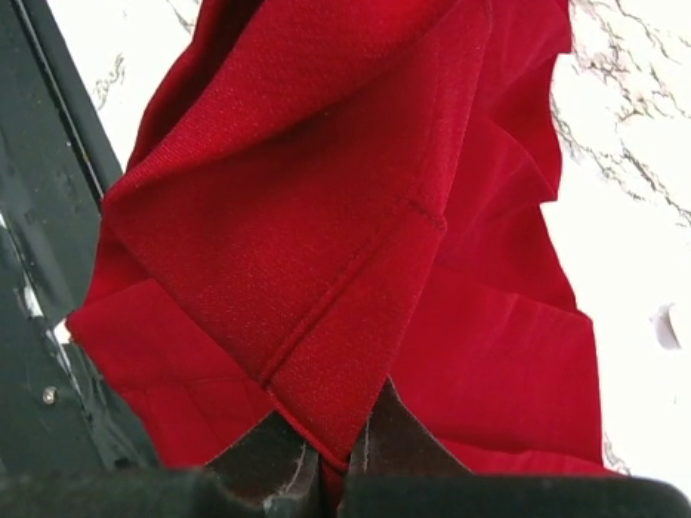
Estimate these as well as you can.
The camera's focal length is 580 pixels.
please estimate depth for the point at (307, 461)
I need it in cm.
about 8.1 centimetres
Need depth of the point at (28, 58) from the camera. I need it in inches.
about 16.3 inches
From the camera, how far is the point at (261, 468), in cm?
about 7.7 centimetres
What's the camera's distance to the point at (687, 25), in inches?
about 14.9 inches
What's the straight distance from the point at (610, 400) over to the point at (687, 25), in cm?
about 25.2 centimetres
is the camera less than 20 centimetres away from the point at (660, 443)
no
